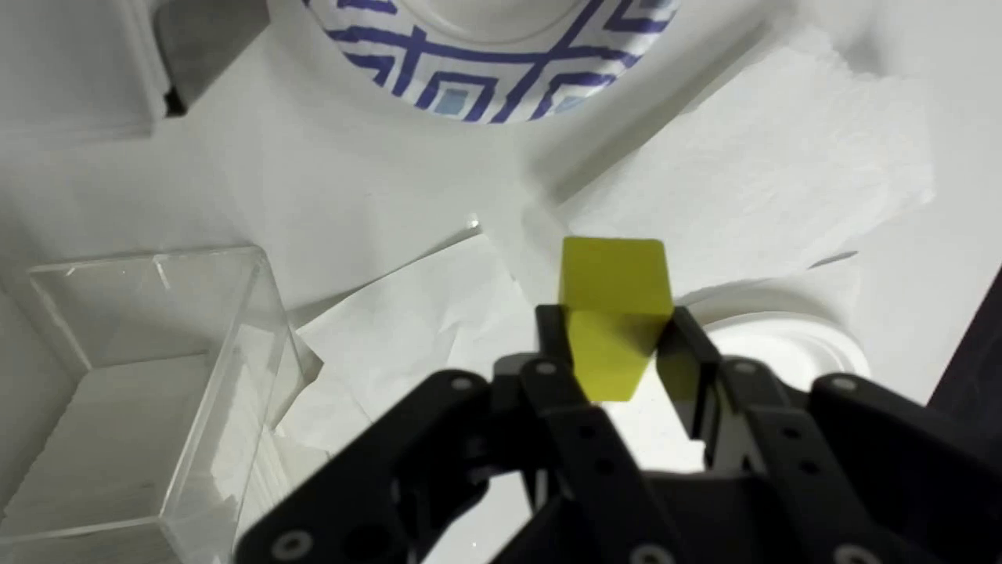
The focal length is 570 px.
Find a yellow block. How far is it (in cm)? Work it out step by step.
Location: (617, 304)
Endpoints: (565, 319), (669, 319)
Size in pixels = 669 - 565 = 104 px
Real size: about 2.8 cm
Distance from the camera = focal length * real size / size in pixels = 570 * 2.8 / 104 = 15.3 cm
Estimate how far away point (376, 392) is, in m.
0.364
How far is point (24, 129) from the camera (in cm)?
13.2
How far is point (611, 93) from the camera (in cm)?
27.7
